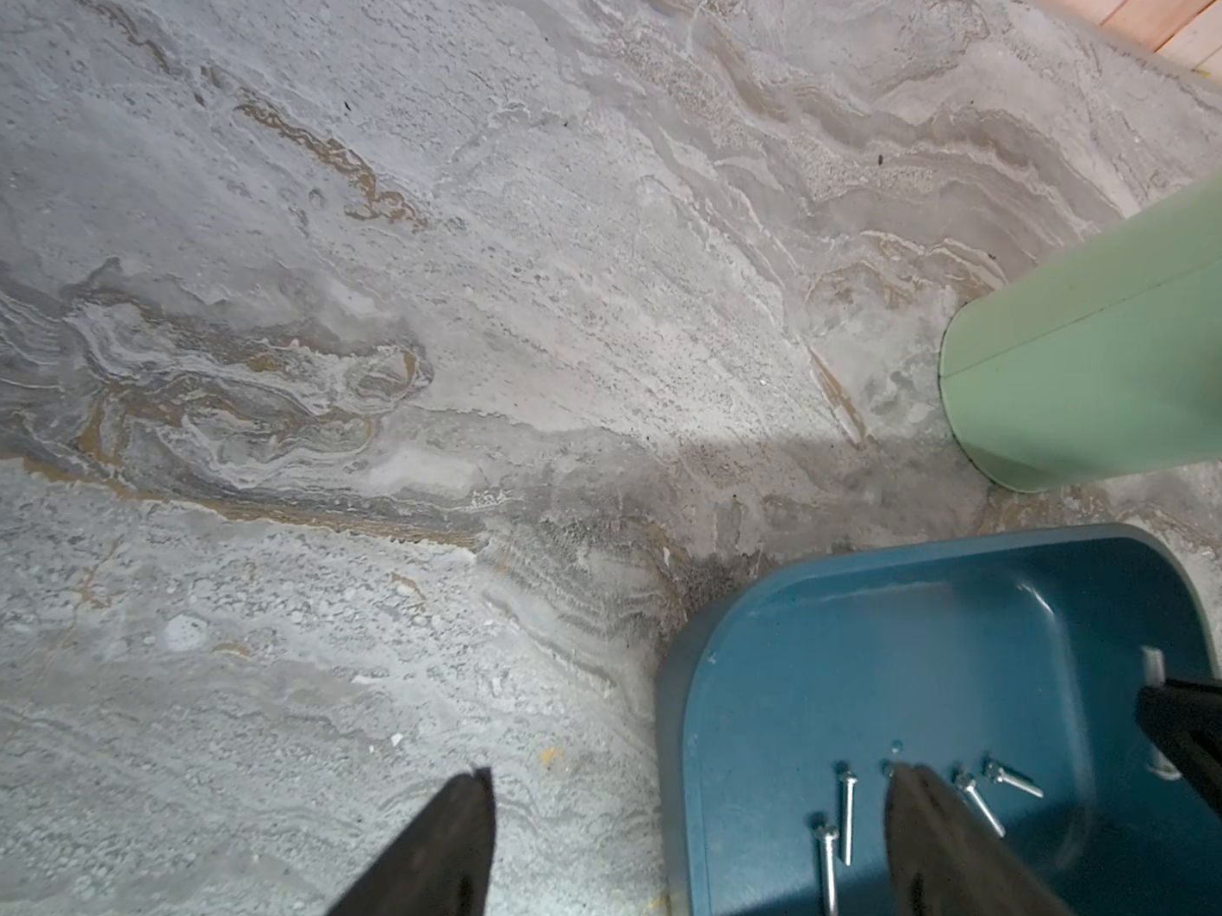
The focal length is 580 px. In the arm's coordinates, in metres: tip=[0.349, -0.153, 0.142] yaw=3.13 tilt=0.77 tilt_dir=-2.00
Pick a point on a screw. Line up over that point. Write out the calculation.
Screw: at (822, 831)
Where the gripper would land: (564, 685)
Error right in the picture ≈ 0.104 m
Error up in the picture ≈ -0.056 m
Picture right, in the arm's axes = (cos(yaw), sin(yaw)) = (cos(3.13), sin(3.13)) = (-1.000, 0.012)
Picture up, in the arm's axes = (-sin(yaw), cos(yaw)) = (-0.012, -1.000)
Move = error right × picture right + error up × picture up = 0.104 × (-1.000, 0.012) + (-0.056) × (-0.012, -1.000) = (-0.103, 0.057) m
New position = tip + move = (0.349, -0.153) + (-0.103, 0.057) = (0.246, -0.096) m
Length of the move = √((-0.103)² + 0.057²) = 0.118 m
Already lined up (within 0.02 m)? 0.118 ≥ 0.02, so no
